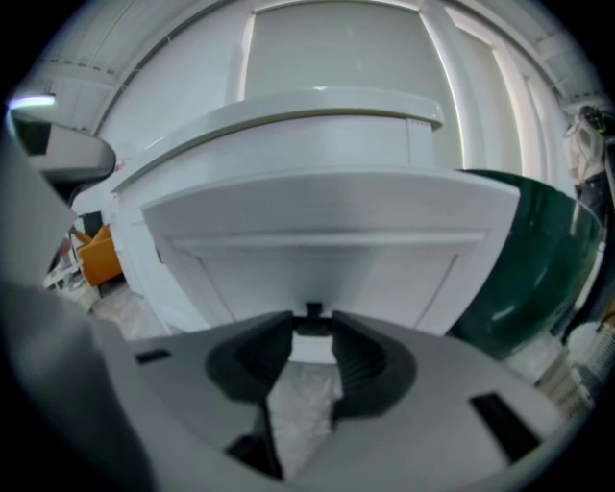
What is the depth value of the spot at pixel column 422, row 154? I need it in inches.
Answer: 7.2 inches
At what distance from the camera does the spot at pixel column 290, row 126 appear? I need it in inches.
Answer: 7.8 inches
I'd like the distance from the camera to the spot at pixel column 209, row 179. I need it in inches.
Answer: 9.4 inches
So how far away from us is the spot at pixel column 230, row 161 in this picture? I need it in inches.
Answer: 8.9 inches
